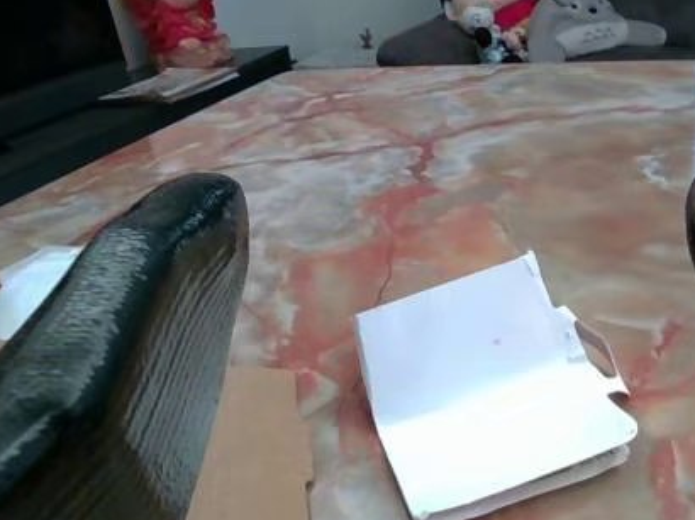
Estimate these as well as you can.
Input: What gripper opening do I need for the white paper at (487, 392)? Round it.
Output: Best guess: 0.11 m.
